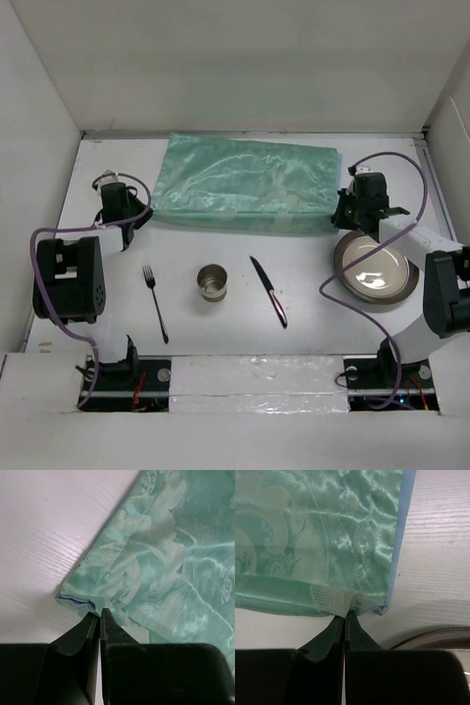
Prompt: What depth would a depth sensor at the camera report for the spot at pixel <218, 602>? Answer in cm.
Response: The spot at pixel <218, 602> lies at roughly 31.7 cm from the camera.

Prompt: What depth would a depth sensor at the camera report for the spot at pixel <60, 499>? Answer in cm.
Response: The spot at pixel <60, 499> lies at roughly 16.6 cm from the camera.

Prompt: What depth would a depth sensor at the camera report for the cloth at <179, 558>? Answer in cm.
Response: The cloth at <179, 558> lies at roughly 24.7 cm from the camera.

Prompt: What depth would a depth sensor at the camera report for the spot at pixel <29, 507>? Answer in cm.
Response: The spot at pixel <29, 507> lies at roughly 15.1 cm from the camera.

